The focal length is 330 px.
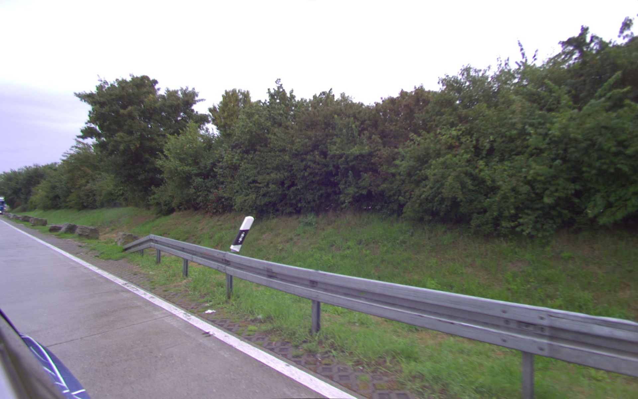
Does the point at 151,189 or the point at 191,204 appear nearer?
the point at 191,204

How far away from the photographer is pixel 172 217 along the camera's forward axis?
1744 cm

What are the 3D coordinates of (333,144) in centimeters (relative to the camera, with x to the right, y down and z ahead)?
(56, -147, 940)

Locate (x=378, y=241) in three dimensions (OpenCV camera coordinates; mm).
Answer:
(1451, 937, 7493)

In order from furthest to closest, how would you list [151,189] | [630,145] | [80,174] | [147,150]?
[80,174] → [147,150] → [151,189] → [630,145]

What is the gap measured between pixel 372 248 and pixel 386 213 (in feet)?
4.24

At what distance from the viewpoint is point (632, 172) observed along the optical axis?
5062 mm

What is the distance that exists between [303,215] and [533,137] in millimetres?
6577

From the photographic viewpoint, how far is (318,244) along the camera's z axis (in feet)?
27.3

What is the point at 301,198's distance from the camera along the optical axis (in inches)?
440

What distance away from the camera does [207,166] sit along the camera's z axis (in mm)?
14751

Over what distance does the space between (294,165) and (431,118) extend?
4446 millimetres

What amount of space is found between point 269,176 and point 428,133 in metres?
5.51

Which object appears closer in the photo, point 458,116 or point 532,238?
point 532,238

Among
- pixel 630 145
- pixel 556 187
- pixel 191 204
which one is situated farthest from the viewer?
pixel 191 204

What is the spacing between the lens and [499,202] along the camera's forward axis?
19.2 feet

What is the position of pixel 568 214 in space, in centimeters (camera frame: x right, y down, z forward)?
(432, 27, 563)

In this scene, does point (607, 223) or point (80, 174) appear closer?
point (607, 223)

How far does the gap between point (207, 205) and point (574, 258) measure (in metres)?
14.5

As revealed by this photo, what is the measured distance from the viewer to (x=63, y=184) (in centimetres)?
3422

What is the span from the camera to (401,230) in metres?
7.45

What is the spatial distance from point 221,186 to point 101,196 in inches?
665

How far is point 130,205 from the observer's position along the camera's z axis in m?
24.0
